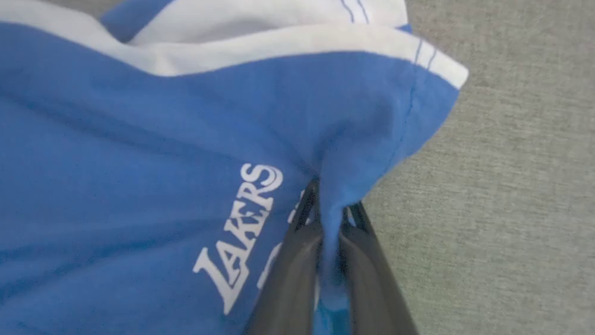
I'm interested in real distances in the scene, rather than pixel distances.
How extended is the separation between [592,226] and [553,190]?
0.063 ft

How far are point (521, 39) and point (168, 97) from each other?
0.383 feet

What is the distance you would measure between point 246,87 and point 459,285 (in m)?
0.10

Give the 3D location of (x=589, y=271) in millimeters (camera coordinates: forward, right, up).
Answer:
(93, 102, -37)

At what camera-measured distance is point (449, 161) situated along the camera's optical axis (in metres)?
0.10

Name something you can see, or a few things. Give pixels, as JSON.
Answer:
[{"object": "lettering", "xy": [239, 233]}]

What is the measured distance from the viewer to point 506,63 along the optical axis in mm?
90

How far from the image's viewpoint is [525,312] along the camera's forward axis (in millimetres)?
97

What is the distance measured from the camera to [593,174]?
0.296 feet

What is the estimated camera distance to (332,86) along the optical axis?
92 mm

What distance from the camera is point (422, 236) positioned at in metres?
0.10

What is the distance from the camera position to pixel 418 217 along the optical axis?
3.87 inches

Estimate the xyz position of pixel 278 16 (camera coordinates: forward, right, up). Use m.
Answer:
(0.091, -0.006, 0.048)

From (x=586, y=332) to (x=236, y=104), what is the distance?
146 mm

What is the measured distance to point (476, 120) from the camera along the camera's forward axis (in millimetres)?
93
